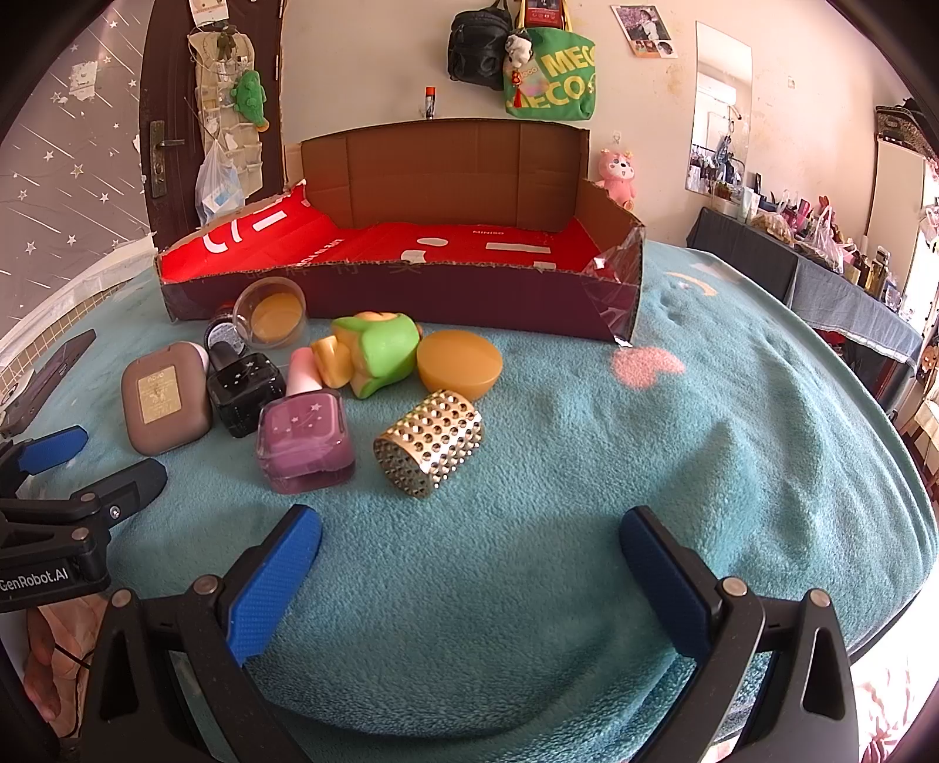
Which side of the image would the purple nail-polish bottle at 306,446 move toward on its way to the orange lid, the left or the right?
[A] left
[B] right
B

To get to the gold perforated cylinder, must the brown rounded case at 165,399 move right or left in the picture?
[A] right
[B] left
A

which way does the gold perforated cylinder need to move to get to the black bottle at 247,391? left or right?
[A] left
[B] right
A

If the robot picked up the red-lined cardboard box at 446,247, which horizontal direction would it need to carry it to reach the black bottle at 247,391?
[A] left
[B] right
A

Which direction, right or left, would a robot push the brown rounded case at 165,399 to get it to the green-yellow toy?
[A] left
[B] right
B

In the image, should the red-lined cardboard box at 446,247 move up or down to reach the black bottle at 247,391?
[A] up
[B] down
B

